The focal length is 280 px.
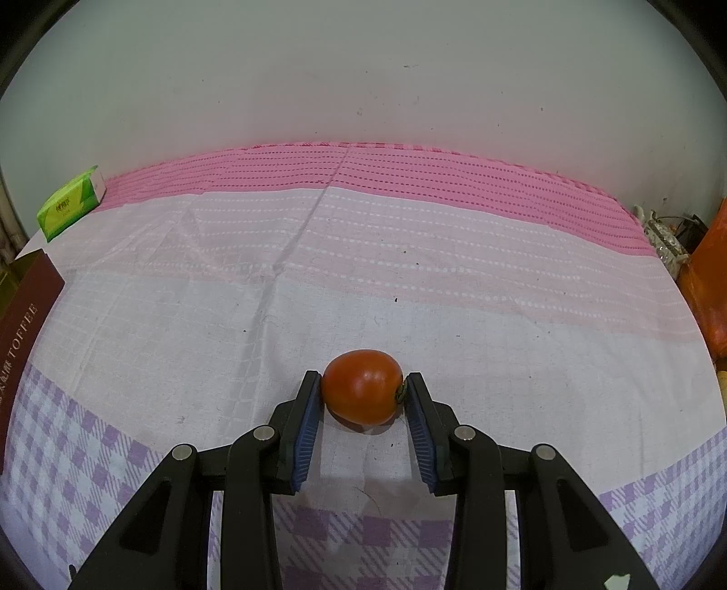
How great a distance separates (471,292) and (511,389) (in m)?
0.068

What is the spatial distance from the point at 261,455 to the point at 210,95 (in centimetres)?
46.3

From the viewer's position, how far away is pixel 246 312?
154 mm

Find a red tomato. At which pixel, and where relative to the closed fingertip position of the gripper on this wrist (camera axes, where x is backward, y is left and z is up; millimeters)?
(362,386), offset (26, 1, 7)

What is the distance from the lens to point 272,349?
0.452 ft

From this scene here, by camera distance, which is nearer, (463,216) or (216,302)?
(216,302)

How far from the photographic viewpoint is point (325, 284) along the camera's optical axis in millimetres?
169

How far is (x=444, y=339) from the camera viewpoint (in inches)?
5.77

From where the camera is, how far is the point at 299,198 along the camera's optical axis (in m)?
0.238

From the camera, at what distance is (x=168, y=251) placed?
0.629 ft

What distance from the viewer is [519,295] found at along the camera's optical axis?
0.170 meters

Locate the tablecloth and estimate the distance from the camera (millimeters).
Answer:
(317, 282), 169 millimeters

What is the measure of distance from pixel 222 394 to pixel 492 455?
0.120 meters

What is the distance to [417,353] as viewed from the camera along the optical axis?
0.461ft

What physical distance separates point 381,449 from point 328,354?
0.053 metres

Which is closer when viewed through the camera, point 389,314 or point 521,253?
point 389,314

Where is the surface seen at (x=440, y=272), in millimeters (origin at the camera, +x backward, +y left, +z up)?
(-180, -52, 24)

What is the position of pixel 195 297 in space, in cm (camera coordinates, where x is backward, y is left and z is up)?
(-16.0, 10.9, 0.7)

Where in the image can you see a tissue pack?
(70, 204)

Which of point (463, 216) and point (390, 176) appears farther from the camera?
point (390, 176)
